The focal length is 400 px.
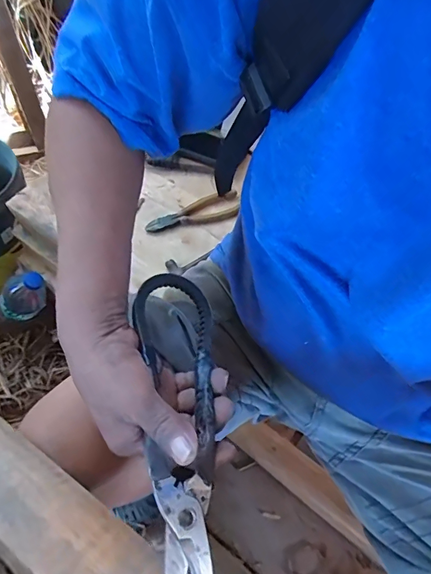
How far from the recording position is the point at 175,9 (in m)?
0.230

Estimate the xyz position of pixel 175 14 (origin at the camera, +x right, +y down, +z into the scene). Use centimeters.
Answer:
(-2.3, -15.5, 23.3)

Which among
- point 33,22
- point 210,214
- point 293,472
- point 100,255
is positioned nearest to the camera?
point 100,255

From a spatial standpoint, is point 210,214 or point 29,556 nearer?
point 29,556

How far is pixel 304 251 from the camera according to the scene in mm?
302

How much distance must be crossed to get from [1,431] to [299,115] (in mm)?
295

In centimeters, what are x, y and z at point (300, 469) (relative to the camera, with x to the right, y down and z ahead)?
(13.0, 28.1, 60.6)

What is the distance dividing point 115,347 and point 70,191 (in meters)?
0.127

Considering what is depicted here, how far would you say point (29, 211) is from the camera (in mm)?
712

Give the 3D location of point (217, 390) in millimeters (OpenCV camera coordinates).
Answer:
(2, 79, 305)

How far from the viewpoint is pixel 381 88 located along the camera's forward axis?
7.55 inches

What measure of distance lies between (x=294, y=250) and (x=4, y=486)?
0.851 feet

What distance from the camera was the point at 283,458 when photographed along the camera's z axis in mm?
621

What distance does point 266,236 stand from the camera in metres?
0.311

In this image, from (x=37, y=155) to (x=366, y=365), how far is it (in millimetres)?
1284

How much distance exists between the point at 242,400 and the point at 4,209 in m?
0.594

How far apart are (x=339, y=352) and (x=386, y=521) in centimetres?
20.6

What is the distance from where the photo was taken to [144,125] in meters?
0.329

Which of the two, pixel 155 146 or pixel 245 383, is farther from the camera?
pixel 245 383

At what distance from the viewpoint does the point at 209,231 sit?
0.693 metres

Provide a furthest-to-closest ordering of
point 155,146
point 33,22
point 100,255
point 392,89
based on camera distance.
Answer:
point 33,22 > point 155,146 > point 100,255 > point 392,89

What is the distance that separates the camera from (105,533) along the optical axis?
24.7 centimetres

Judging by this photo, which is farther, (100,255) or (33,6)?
(33,6)
